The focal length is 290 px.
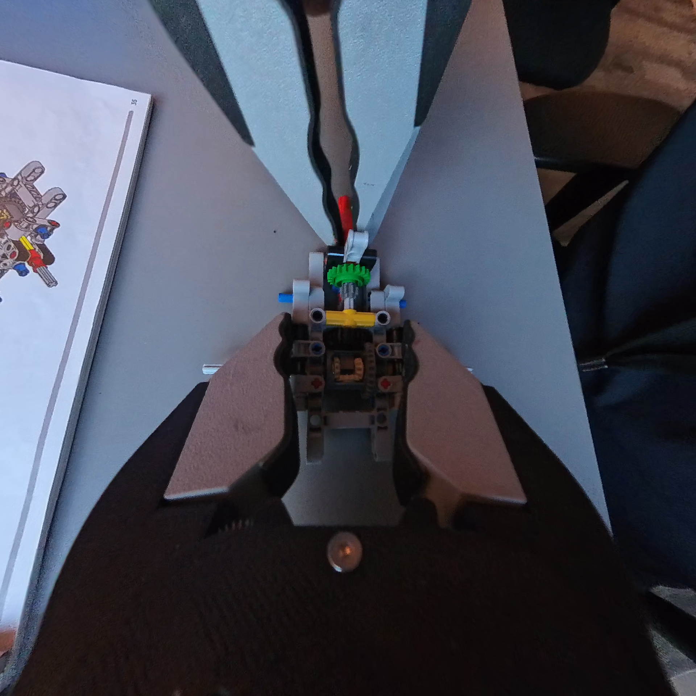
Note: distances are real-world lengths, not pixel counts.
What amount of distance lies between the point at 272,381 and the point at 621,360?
245mm

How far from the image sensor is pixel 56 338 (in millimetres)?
130

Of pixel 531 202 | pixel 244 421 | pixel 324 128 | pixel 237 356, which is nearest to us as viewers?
pixel 244 421

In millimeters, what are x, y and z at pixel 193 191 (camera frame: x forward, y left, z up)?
(163, 87, 88)

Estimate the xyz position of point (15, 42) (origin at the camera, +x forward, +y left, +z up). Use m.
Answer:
(0.158, 0.180, 0.165)

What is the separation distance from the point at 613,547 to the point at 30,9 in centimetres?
33.9

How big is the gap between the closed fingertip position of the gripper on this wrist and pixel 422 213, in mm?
101

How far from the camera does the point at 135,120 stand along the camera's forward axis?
16.2 cm

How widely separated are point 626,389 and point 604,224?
0.140 meters

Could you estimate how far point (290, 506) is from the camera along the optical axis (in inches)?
5.54

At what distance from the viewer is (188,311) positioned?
0.149m

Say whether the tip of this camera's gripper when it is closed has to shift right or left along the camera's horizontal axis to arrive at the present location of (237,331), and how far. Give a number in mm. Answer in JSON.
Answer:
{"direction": "left", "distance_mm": 58}

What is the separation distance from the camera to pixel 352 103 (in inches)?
3.83

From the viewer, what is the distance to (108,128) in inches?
6.19

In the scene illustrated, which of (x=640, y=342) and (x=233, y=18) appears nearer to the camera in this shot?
(x=233, y=18)

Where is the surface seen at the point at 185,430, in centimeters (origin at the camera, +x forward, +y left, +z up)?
(7.6, 4.3, -2.2)

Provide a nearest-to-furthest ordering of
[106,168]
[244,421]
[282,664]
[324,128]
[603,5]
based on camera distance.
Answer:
[282,664] → [244,421] → [106,168] → [324,128] → [603,5]

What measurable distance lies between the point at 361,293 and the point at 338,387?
5.2cm

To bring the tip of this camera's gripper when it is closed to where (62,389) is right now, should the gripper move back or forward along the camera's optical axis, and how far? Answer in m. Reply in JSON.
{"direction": "back", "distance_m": 0.026}

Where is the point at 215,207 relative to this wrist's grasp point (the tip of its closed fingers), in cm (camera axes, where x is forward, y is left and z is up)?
(1.2, 7.4, 6.4)

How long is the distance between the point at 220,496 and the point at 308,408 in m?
0.073

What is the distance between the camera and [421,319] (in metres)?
0.178

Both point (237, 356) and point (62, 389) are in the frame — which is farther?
point (62, 389)

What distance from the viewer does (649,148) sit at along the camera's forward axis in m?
0.304

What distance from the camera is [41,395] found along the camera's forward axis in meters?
0.124

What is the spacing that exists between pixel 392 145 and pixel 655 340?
0.216 metres

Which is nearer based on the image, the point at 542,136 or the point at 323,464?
the point at 323,464
